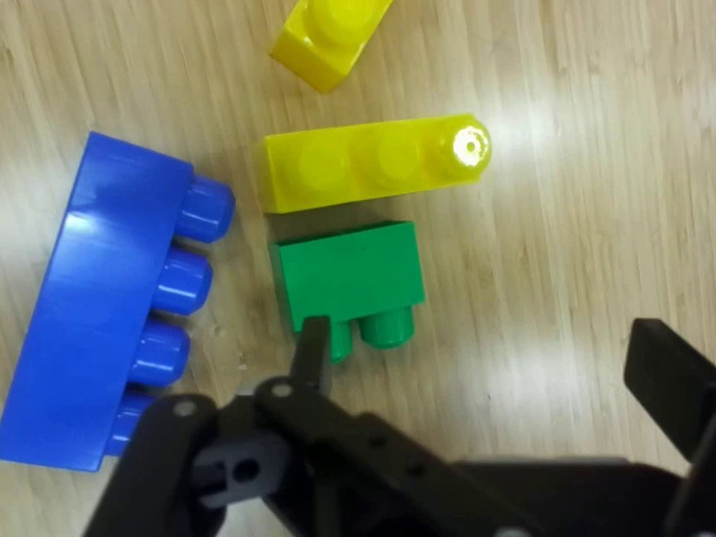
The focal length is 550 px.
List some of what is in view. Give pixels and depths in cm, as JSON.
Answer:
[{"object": "blue brick", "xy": [98, 298], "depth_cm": 21.2}, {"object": "green brick", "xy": [351, 271], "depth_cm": 23.5}]

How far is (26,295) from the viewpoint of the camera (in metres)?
0.234

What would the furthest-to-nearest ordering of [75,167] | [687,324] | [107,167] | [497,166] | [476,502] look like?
[687,324], [497,166], [75,167], [107,167], [476,502]

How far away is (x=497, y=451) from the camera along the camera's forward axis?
310 millimetres

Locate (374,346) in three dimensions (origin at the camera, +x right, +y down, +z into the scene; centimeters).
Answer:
(0.8, 3.6, 25.5)

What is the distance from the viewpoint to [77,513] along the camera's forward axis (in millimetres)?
252

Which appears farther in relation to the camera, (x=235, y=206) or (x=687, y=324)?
(x=687, y=324)

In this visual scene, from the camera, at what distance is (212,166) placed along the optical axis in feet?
0.812

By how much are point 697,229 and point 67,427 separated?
35.5 cm

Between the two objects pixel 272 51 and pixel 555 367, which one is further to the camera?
pixel 555 367

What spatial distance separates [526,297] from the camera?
0.302 metres

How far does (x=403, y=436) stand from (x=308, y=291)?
14.3 cm

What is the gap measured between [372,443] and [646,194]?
292 mm

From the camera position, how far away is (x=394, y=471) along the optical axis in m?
0.084

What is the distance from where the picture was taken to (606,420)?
330 mm

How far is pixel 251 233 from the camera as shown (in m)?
0.256

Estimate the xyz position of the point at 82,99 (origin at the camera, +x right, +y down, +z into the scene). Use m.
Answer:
(-0.113, -0.069, 0.230)

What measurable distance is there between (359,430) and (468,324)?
207 millimetres
